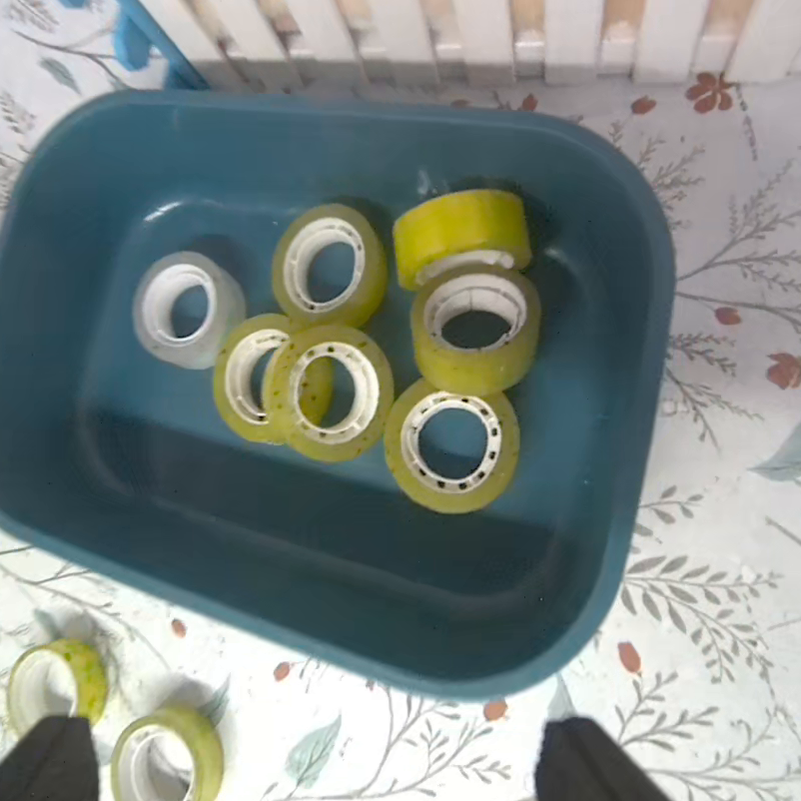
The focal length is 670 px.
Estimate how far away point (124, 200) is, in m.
0.31
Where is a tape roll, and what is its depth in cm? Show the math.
Position in the image: (165, 766)
Edges: (114, 799), (220, 745)
Size in pixels = √((220 - 114)² + (799 - 745)²) = 119 px
Real size ≈ 4.7 cm
Distance = focal length × real size / size in pixels = 670 × 4.7 / 119 = 26.5 cm
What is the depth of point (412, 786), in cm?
24.9
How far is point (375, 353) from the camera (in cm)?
25.6
